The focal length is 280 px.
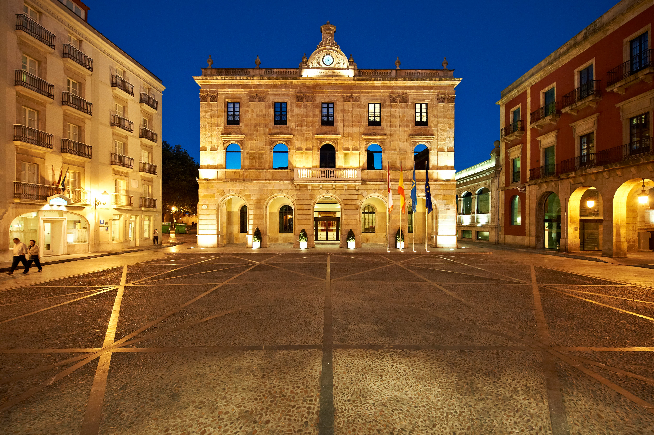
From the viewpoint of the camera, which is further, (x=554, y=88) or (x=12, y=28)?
(x=554, y=88)

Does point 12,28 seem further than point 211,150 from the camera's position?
No

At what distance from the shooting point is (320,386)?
3.80 meters

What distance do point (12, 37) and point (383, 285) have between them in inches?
1000

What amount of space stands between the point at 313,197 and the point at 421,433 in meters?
22.7

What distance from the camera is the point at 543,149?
76.9ft

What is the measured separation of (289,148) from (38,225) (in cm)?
1851

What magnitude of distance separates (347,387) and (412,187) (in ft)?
74.6

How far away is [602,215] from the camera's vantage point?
69.4 feet

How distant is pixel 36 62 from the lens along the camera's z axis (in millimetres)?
17922

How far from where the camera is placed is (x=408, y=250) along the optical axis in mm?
23109

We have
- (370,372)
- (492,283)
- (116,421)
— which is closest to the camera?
(116,421)

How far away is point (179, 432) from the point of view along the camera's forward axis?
2963 millimetres

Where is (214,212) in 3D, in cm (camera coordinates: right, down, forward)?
(-1028, -43, 2536)

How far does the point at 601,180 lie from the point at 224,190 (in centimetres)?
2865

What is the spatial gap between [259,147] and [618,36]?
87.2 feet

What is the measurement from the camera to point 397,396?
11.7ft

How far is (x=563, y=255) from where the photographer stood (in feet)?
65.0

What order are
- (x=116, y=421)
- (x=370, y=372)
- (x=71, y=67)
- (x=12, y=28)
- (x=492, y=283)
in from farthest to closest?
(x=71, y=67), (x=12, y=28), (x=492, y=283), (x=370, y=372), (x=116, y=421)

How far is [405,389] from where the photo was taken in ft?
12.2

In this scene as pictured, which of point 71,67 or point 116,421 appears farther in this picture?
point 71,67

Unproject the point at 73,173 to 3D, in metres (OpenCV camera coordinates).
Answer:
(-18.45, -3.22, 20.09)

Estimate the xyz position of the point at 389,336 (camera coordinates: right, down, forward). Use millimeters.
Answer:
(1226, 2344, 5438)
